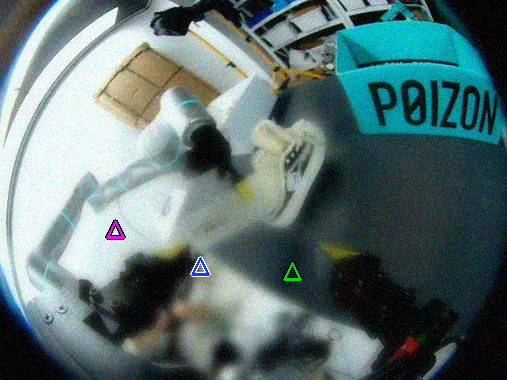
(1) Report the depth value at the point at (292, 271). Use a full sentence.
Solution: The distance from the camera to the point at (292, 271) comes out to 28.2cm.
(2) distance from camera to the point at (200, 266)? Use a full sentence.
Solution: In camera coordinates, the point at (200, 266) has a depth of 170.0cm.
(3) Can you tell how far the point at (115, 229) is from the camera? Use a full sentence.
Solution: The camera sees the point at (115, 229) at a depth of 113.1cm.
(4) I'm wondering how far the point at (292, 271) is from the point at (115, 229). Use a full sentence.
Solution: The point at (115, 229) and the point at (292, 271) sit about 161.6cm from each other.
